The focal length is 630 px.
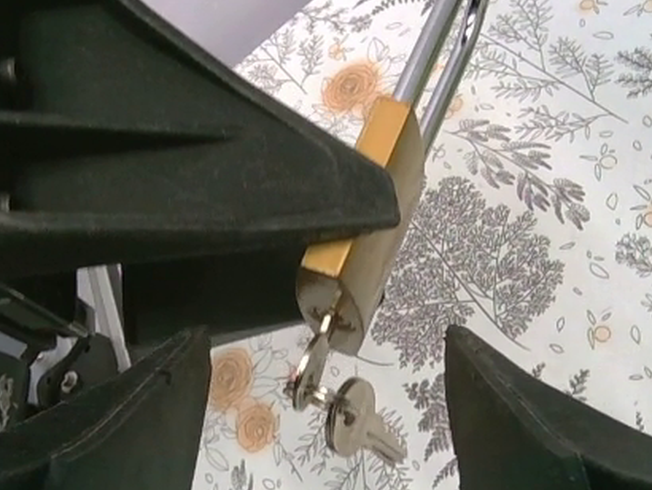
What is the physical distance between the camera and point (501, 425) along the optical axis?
97 millimetres

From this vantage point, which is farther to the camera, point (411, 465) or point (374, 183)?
point (411, 465)

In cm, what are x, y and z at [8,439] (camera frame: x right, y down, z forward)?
(-4.2, 2.6, 8.1)

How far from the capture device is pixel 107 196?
0.120m

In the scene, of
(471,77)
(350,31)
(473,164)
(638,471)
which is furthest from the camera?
(350,31)

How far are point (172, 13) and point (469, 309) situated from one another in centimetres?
37.5

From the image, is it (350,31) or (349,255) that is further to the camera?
(350,31)

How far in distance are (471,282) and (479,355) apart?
21.7 centimetres

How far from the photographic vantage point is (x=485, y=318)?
1.043 feet

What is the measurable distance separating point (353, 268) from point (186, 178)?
0.038 m

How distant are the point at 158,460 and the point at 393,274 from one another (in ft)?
0.868

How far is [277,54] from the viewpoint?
0.515 meters

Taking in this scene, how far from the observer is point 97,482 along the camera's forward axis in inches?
3.07

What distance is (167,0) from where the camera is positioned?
0.528 metres

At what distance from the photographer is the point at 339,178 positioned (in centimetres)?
12.5

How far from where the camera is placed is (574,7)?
382 millimetres

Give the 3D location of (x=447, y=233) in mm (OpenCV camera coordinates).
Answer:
(69, -7, 353)

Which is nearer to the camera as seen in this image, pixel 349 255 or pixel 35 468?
pixel 35 468

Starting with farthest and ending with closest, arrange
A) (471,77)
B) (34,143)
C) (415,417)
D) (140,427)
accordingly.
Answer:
1. (471,77)
2. (415,417)
3. (34,143)
4. (140,427)

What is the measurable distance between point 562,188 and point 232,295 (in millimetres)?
216

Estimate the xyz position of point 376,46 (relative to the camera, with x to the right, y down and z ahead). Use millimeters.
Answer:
(37, -144, 457)

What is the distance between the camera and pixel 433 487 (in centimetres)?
29.2

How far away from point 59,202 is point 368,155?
0.063 meters
